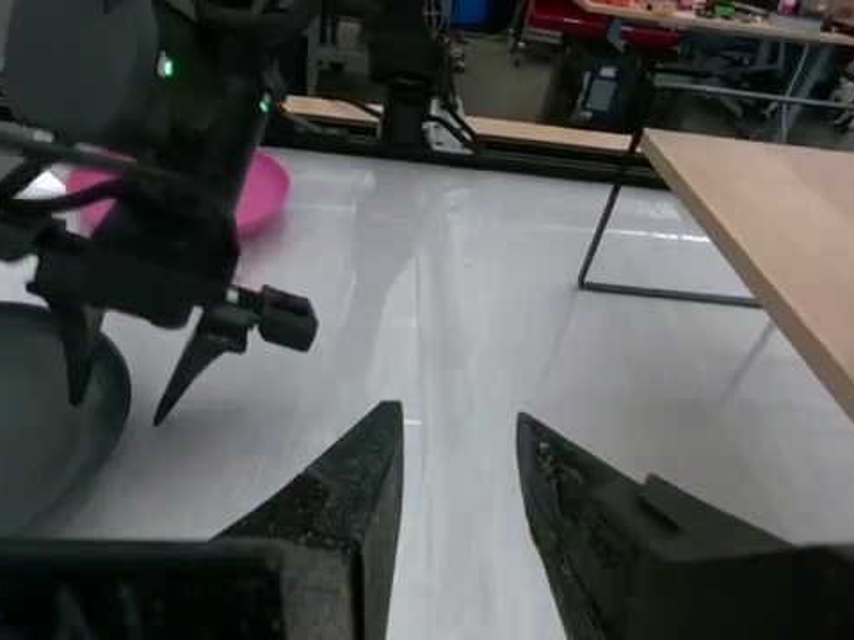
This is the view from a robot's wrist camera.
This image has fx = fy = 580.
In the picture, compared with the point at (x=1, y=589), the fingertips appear higher.
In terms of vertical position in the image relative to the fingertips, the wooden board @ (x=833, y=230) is further up.
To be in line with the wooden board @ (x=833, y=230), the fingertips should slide 238 millimeters to the right.
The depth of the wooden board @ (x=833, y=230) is 324 millimeters.
